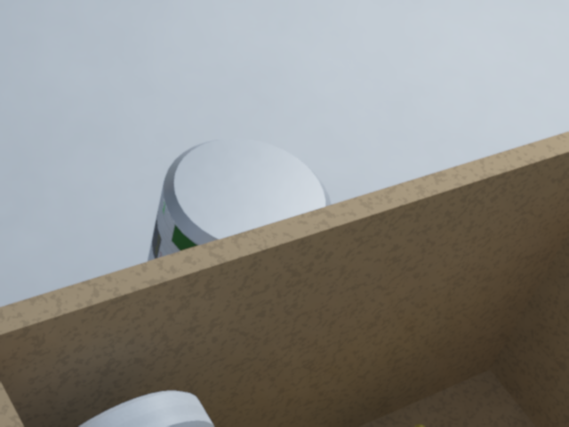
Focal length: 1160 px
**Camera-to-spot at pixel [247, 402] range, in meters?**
The distance between the lens and the spot at pixel [247, 402] is 0.469 m.

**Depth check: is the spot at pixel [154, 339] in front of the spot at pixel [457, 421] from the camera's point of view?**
yes

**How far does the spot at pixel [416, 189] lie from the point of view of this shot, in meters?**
The estimated depth of the spot at pixel [416, 189] from the camera is 0.428 m.

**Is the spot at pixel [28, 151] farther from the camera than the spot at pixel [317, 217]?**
yes

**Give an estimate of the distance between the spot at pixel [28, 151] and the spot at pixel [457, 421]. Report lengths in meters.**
As the crow flies, the spot at pixel [28, 151] to the spot at pixel [457, 421] is 0.273 m.

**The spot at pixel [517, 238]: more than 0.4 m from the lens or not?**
yes

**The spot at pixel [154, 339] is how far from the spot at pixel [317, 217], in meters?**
A string stretched from the spot at pixel [317, 217] to the spot at pixel [154, 339] would measure 0.071 m.

